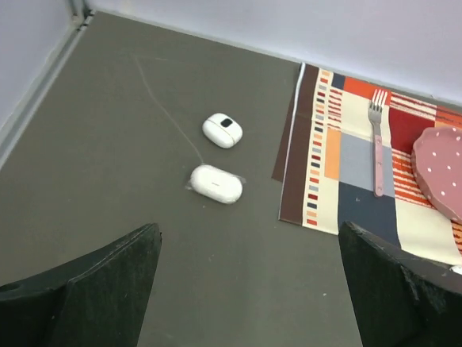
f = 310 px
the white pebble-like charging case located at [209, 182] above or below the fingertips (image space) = above
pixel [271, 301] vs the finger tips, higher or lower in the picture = lower
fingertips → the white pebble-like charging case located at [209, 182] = 0.242 m
